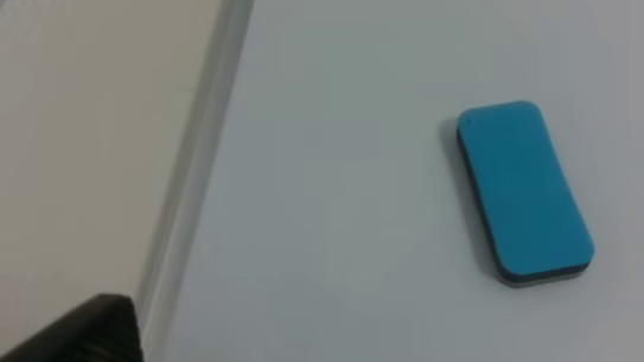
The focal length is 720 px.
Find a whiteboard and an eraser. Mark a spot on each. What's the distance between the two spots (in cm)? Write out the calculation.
Whiteboard: pixel (356, 71), depth ≈ 46.0 cm
Eraser: pixel (524, 191), depth ≈ 39.6 cm
Gap in the image plane ≈ 12.0 cm
Depth gap = 46.0 - 39.6 = 6.4 cm
Straight-line distance = sqrt(gap in the image plane^2 + depth gap^2) = sqrt(12.0^2 + 6.4^2) = 13.6 cm
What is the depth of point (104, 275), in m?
0.402
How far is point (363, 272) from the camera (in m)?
0.393
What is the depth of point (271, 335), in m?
0.377
